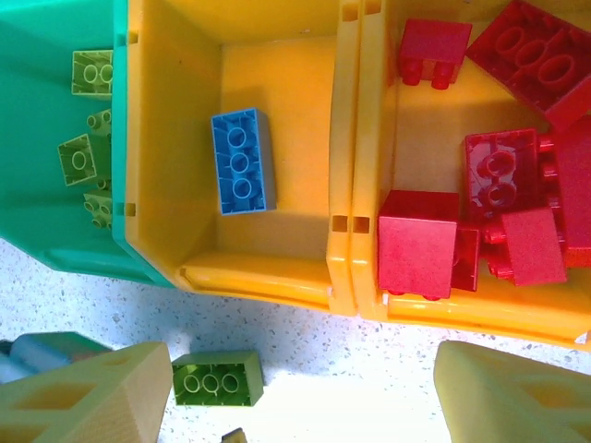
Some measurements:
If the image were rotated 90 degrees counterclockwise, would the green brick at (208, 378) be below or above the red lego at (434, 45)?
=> below
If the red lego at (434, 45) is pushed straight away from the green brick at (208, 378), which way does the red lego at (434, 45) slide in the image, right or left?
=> right
